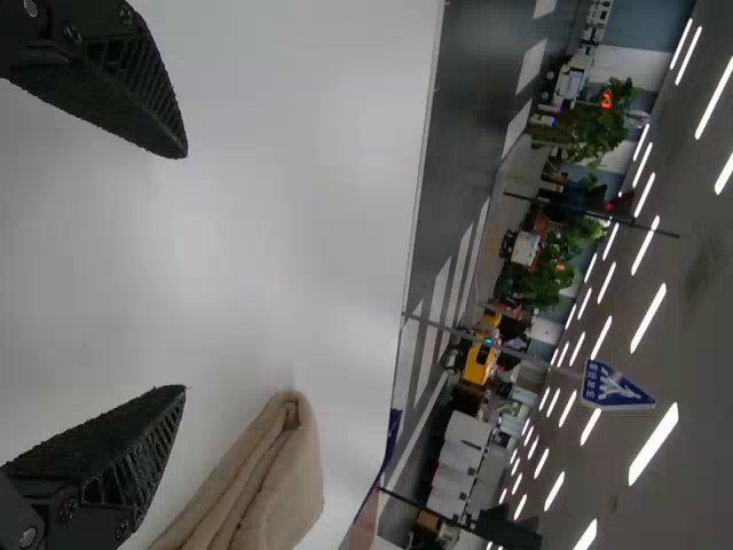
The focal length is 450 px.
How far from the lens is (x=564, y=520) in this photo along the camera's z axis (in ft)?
21.215

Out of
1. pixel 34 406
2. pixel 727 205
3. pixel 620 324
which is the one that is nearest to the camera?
pixel 34 406

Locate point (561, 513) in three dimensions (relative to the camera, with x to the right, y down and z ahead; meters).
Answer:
(2.919, 3.626, 6.633)

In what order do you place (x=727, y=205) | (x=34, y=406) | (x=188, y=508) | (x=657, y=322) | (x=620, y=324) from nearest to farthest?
1. (x=34, y=406)
2. (x=188, y=508)
3. (x=727, y=205)
4. (x=657, y=322)
5. (x=620, y=324)

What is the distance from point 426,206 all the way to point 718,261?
3327 millimetres

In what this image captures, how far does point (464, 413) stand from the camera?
9087mm

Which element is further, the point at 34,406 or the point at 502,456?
the point at 502,456

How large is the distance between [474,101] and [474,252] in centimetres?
278.0

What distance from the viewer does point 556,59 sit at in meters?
8.240

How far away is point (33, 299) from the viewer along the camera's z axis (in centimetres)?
19.6

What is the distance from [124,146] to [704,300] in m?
5.795

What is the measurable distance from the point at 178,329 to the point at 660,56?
1092.4 centimetres

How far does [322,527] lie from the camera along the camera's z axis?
0.717 metres

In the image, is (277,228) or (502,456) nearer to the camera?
(277,228)

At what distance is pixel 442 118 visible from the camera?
3.419 metres

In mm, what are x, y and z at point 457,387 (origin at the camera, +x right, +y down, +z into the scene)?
(1880, 2403, 9208)

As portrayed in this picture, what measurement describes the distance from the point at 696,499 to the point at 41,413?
16.817 ft

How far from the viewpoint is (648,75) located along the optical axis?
8739 millimetres

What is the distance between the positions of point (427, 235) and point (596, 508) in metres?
4.450

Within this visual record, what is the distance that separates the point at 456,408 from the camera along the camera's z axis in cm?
913.8

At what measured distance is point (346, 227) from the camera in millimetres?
465

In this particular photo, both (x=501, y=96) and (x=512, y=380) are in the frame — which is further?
(x=512, y=380)

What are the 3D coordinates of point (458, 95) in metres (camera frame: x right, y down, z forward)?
(0.749, -1.409, 3.611)
